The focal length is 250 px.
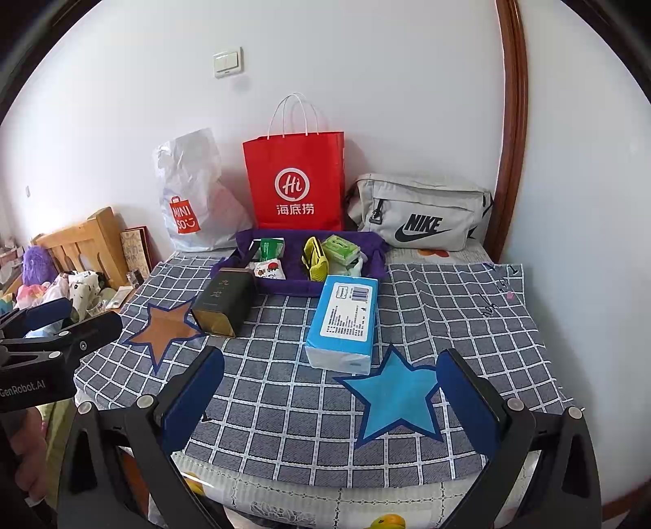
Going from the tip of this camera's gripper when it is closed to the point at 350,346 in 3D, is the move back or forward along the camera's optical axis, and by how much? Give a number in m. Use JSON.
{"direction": "forward", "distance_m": 0.194}

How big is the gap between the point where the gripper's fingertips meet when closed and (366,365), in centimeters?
22.1

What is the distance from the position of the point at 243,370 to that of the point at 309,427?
5.42 inches

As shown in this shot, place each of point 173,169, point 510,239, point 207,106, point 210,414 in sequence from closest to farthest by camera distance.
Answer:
1. point 210,414
2. point 173,169
3. point 207,106
4. point 510,239

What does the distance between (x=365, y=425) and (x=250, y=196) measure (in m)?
0.680

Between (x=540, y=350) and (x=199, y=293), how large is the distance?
70.3 centimetres

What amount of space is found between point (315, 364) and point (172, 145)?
545mm

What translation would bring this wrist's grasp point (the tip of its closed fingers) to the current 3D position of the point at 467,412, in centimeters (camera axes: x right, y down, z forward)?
(5.1, 1.5, -5.3)

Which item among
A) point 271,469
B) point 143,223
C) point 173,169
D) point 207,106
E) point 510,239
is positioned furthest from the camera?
point 143,223

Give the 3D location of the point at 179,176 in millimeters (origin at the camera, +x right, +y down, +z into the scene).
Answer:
(-358, -237, 481)

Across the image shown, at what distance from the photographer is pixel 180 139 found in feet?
1.385

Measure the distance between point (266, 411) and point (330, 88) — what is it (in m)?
0.718

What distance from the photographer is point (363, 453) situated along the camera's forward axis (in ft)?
0.810

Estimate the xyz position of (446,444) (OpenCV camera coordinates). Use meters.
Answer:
(0.149, 0.215, 0.245)

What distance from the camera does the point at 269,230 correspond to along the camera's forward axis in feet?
2.106

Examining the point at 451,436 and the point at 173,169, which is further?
the point at 173,169

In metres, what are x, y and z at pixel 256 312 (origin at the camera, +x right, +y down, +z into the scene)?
(-0.140, 0.066, 0.453)

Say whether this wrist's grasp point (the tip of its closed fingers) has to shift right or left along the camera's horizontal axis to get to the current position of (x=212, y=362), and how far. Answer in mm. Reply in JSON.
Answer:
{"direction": "left", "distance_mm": 53}

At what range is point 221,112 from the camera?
1.841 feet

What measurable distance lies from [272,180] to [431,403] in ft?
1.862

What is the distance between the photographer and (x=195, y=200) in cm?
51.6

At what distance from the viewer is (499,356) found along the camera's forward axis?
1.116ft

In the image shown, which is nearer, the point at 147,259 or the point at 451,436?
the point at 451,436

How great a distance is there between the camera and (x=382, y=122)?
0.569 metres

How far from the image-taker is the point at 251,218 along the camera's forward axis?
2.228 feet

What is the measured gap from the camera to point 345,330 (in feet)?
1.127

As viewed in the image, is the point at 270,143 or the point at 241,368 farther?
the point at 270,143
